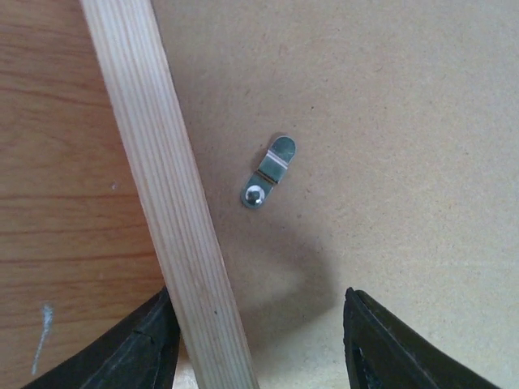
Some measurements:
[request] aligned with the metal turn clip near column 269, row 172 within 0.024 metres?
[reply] no
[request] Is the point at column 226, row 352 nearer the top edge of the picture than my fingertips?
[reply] no
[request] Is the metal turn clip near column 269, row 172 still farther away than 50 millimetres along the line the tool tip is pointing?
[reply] no
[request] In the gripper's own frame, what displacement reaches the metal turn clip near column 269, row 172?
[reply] right 0.002 metres, up 0.036 metres and forward 0.024 metres
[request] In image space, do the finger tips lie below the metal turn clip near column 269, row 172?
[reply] yes
